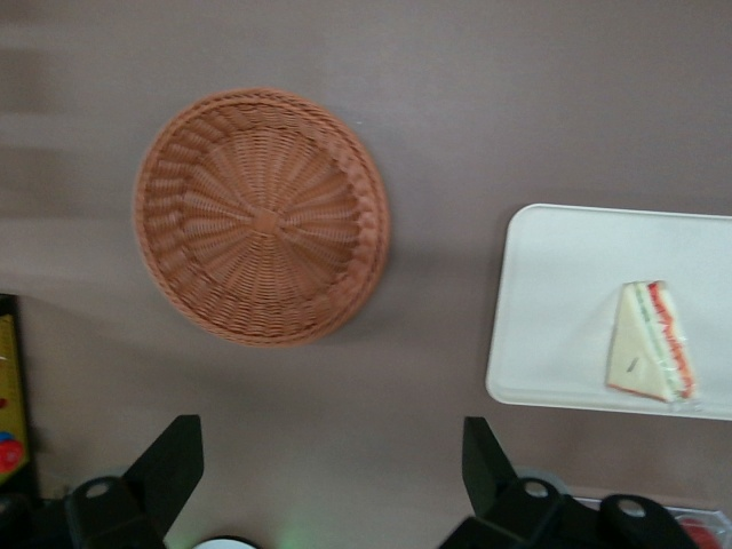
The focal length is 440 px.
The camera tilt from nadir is 14°.
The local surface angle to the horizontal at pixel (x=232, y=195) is 1°.
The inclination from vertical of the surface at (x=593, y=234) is 90°.
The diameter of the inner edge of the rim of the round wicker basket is 275 millimeters.
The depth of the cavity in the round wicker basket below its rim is 47 millimeters.
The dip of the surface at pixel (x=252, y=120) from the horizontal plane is 55°.
